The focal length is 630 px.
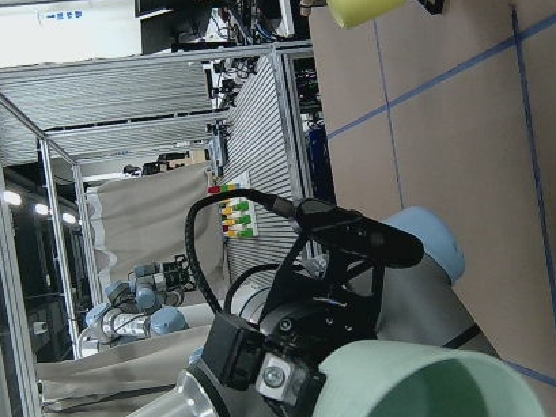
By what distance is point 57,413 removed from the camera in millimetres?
1902

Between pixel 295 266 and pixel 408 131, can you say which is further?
pixel 408 131

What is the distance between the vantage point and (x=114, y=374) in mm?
1987

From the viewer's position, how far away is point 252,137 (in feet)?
8.61

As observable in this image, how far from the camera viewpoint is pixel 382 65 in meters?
1.10

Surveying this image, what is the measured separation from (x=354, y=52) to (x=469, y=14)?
17.23 inches

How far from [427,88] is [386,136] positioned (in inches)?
7.45

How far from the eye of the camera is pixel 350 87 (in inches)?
50.16

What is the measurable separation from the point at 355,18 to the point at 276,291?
50.5 centimetres

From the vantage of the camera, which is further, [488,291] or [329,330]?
[488,291]

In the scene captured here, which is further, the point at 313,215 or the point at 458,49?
the point at 458,49

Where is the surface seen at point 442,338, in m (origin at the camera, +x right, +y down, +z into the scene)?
(0.126, 0.100, 0.479)

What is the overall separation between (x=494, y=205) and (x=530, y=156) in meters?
0.11

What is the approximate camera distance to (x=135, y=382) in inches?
78.41

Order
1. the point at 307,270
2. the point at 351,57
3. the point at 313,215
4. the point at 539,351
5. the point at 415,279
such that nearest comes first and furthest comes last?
the point at 313,215, the point at 307,270, the point at 415,279, the point at 539,351, the point at 351,57

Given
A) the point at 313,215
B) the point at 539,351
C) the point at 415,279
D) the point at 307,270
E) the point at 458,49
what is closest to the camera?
the point at 313,215

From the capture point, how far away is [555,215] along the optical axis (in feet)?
2.25

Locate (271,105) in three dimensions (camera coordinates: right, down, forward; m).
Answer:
(-0.024, -0.364, 2.227)

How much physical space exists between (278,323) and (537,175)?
1.446 feet

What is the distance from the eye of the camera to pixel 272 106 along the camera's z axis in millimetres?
2208

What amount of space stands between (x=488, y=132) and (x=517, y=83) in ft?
0.29

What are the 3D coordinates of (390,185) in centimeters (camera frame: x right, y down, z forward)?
(20.5, -4.2, 113.9)

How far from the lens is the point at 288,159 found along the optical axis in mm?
2117
